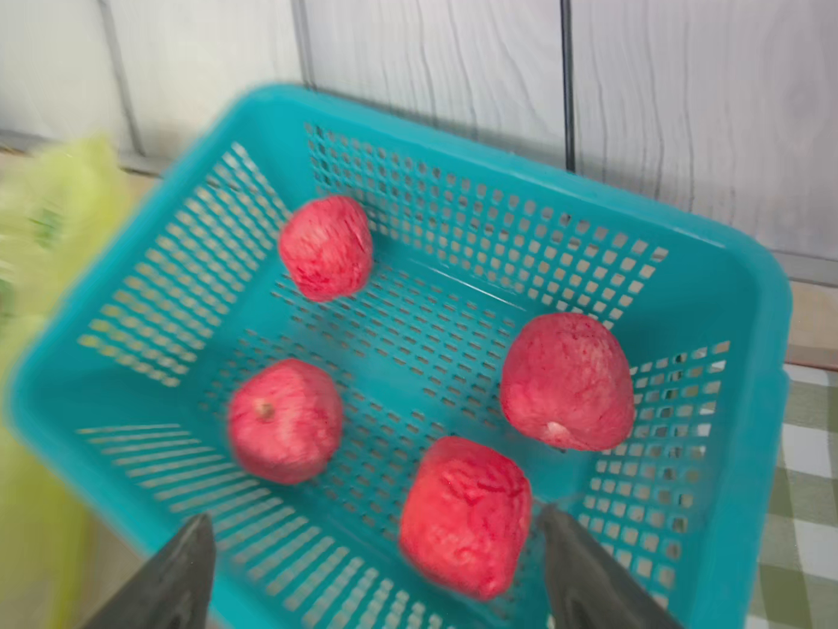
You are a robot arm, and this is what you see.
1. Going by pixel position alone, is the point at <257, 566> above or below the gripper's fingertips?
In the frame, the point at <257, 566> is below the gripper's fingertips.
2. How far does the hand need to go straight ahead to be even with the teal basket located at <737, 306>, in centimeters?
Looks like 11.8 cm.
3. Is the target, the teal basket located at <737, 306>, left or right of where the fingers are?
Right, that's it.
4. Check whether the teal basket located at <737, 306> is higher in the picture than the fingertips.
Yes.
